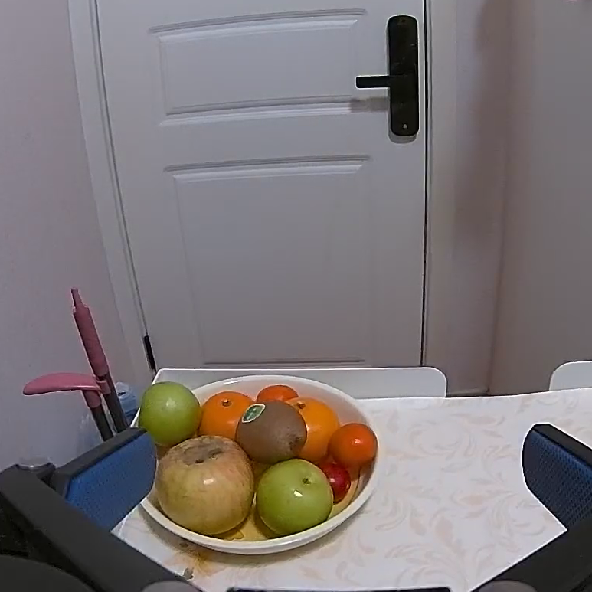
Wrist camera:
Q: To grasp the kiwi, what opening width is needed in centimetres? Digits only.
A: 5.2
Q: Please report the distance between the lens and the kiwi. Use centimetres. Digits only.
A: 38.9
